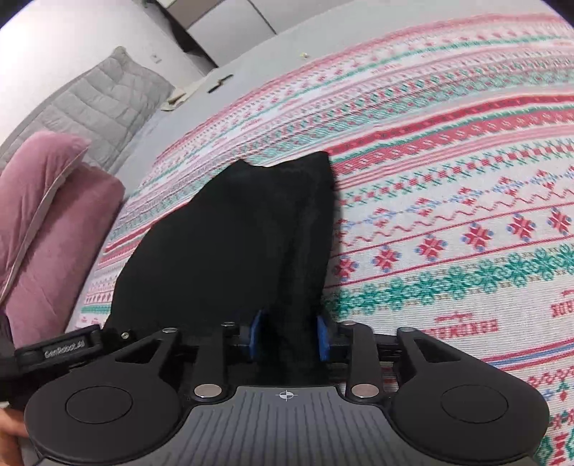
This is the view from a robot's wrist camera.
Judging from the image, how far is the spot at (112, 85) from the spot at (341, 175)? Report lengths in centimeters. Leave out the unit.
171.2
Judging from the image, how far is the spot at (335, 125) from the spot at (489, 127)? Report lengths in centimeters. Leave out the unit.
15.5
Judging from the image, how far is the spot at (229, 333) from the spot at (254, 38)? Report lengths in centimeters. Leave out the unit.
217.0
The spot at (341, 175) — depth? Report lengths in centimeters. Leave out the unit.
21.0
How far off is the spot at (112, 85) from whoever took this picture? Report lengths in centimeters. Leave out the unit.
110.8
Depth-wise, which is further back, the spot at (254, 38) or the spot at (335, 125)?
spot at (254, 38)
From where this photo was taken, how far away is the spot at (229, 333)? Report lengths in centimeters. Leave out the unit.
9.6
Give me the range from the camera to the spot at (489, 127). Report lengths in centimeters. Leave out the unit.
15.2
